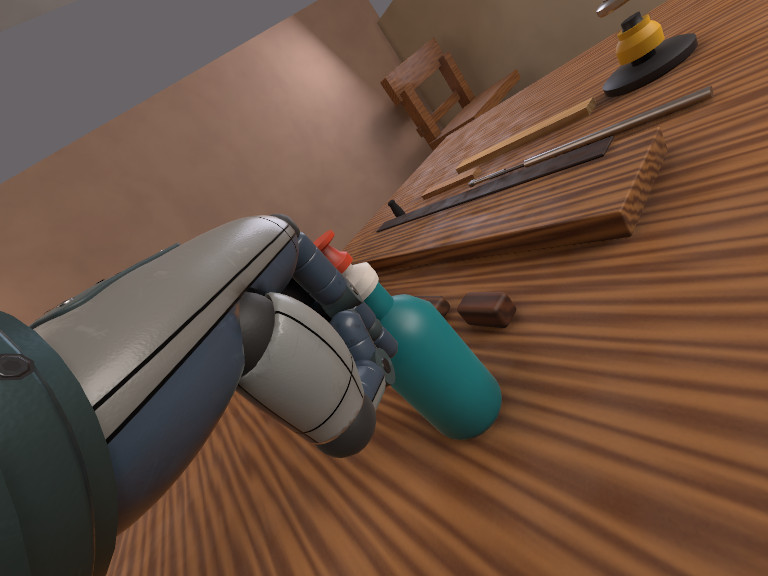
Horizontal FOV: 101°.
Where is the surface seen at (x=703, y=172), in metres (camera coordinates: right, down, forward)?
(0.266, -0.096, 0.264)

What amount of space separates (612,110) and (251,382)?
0.592 m

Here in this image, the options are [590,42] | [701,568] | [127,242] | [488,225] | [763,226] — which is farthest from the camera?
[590,42]

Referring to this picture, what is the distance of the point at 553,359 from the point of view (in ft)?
0.754

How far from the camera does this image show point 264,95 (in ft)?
6.330

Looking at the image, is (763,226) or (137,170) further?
(137,170)

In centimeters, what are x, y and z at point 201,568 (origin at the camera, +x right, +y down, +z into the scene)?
(-18.3, 28.1, 31.8)

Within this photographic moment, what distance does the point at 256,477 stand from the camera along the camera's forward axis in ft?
1.218

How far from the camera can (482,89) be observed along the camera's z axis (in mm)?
2277

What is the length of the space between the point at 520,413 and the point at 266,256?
20.1 cm

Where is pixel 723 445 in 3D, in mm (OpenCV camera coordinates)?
(153, 71, 143)

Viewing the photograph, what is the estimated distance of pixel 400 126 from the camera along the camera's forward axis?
97.07 inches

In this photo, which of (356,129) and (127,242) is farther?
(356,129)

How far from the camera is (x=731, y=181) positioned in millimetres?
240

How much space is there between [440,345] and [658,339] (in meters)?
0.132

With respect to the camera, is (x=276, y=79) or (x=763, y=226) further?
(x=276, y=79)

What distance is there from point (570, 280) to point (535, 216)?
8.9 centimetres

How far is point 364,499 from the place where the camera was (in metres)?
0.249

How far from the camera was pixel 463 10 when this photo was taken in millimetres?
1990

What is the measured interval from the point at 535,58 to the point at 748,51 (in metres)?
2.054

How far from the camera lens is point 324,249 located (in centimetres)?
18.2

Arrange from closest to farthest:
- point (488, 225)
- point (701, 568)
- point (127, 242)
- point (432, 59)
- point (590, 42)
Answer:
point (701, 568) → point (488, 225) → point (127, 242) → point (590, 42) → point (432, 59)

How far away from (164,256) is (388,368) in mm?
92
